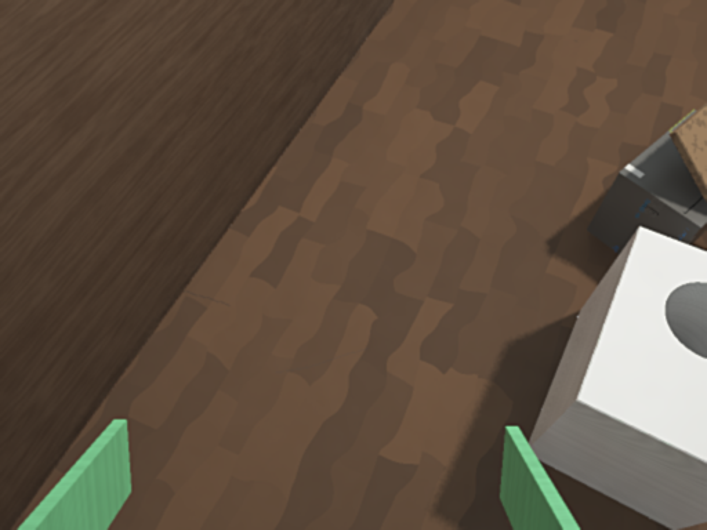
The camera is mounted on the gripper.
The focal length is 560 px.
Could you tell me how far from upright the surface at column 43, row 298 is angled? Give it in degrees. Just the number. 0
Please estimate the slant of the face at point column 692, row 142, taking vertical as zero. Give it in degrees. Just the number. 55
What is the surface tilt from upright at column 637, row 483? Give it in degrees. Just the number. 0
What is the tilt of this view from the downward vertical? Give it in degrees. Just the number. 32
